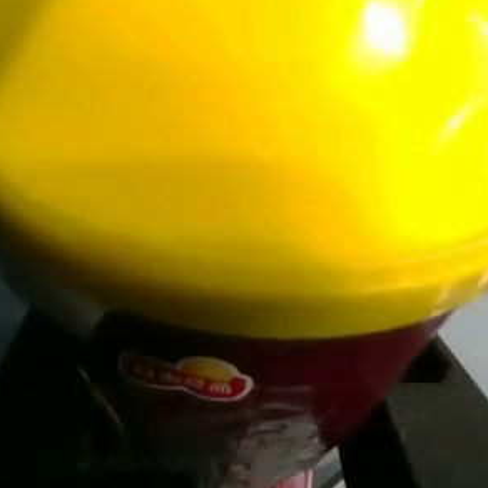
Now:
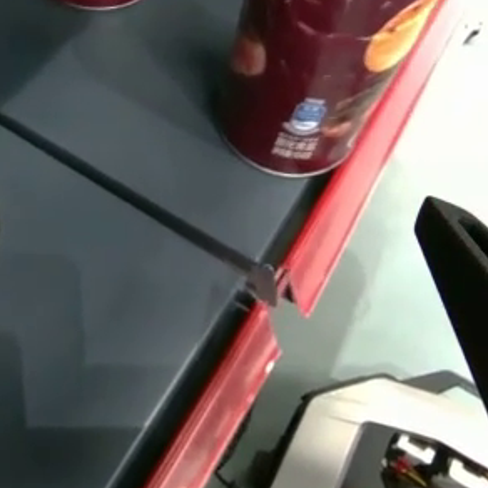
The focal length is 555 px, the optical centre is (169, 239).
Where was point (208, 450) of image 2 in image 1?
out of view
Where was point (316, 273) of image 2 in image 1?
out of view
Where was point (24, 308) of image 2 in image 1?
out of view
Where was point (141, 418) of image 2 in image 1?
out of view
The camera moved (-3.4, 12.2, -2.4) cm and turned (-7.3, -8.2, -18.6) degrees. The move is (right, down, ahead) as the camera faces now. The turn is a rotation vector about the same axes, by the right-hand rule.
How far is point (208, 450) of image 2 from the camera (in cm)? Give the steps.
Match in image 1: out of view, so can't triangulate
Depth ≈ 21.8 cm
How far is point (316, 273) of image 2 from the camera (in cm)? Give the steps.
Match in image 1: out of view, so can't triangulate
Depth ≈ 25.8 cm
